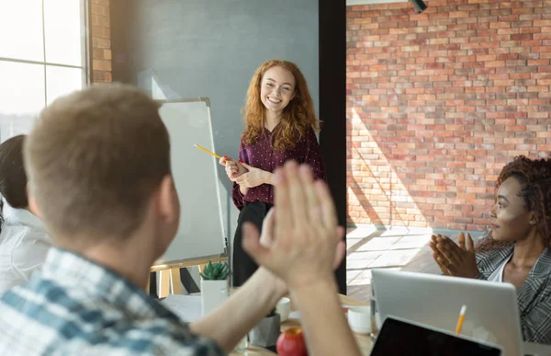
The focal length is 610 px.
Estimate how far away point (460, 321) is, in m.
1.232
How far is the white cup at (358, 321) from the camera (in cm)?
178.4
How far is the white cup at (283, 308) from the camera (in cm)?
191.2
